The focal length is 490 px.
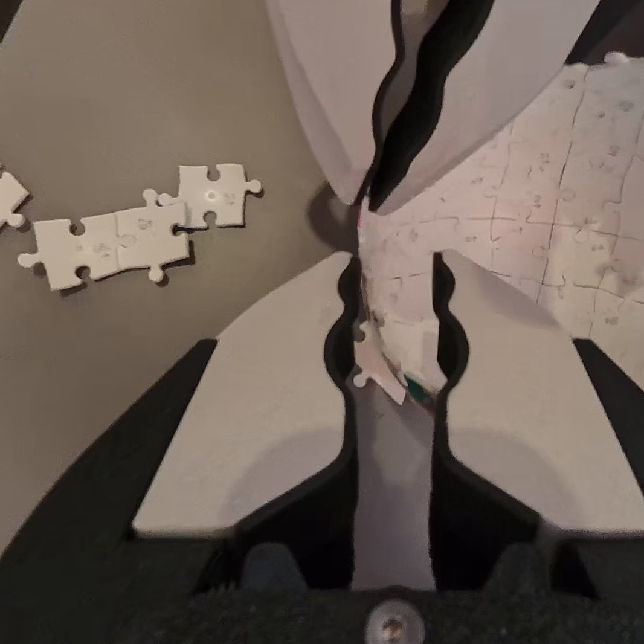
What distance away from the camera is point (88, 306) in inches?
8.51

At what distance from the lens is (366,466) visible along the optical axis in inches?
8.48

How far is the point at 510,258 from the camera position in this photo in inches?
8.20

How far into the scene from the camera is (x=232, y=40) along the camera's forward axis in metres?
0.224

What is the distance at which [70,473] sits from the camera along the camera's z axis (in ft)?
0.254

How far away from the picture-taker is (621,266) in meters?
0.179

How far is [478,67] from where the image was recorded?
0.296 feet

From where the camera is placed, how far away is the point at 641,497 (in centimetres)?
6.1

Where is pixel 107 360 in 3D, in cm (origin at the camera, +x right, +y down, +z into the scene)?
(-8.2, 1.4, 21.5)

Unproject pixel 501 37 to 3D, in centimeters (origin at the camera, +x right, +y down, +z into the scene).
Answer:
(3.5, -5.5, 8.6)

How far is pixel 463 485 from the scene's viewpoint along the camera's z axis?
0.068m

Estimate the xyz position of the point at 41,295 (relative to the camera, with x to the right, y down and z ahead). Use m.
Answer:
(-0.108, -0.012, 0.216)
